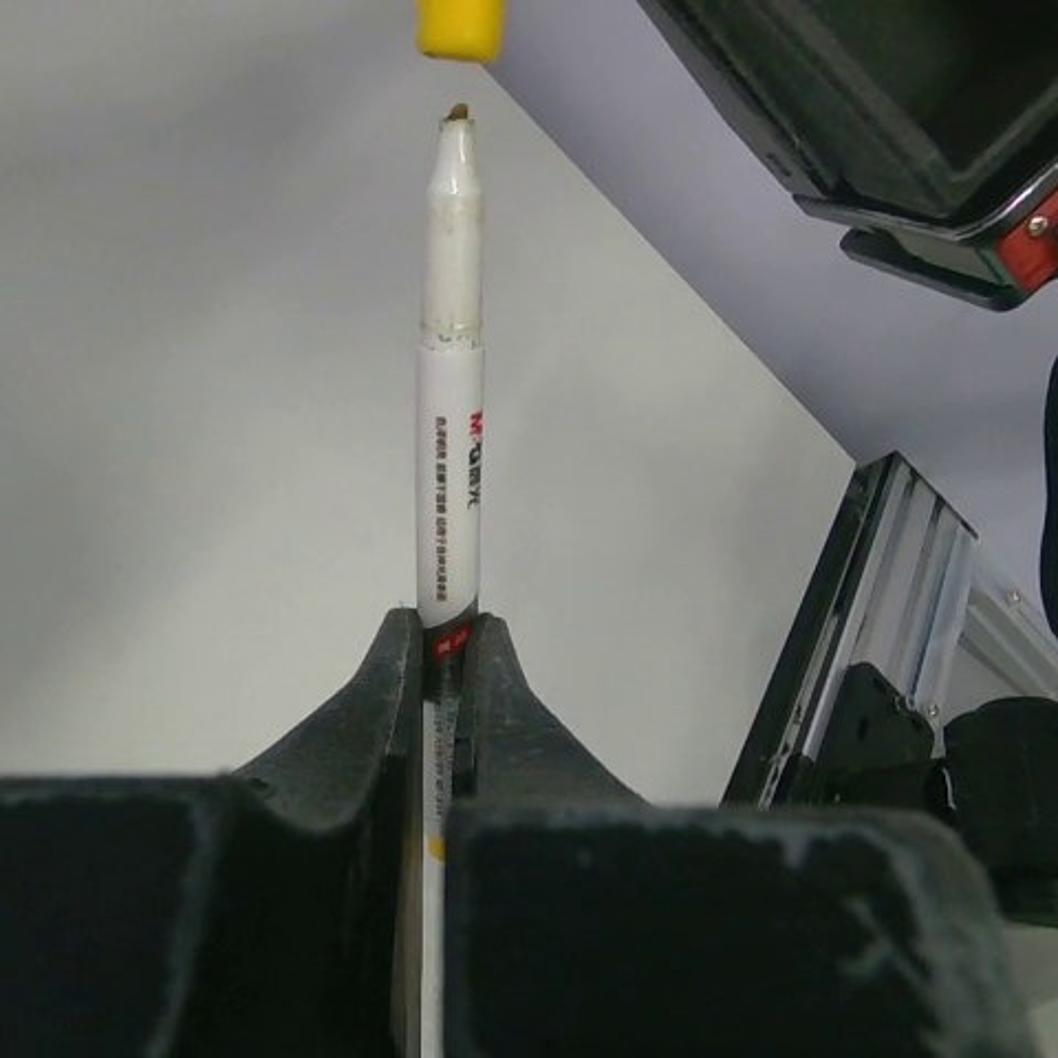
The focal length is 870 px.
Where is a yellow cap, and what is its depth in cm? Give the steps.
Pixel: (461, 31)
Opposite edges: (417, 31), (501, 31)
Span in the image = 501 - 417 = 84 px
Physical span ≈ 1.1 cm
Depth = focal length · physical span / span in the image = 870 · 1.1 / 84 = 11.4 cm
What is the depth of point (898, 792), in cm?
41.2
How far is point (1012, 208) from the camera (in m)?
0.097
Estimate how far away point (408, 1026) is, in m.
0.082
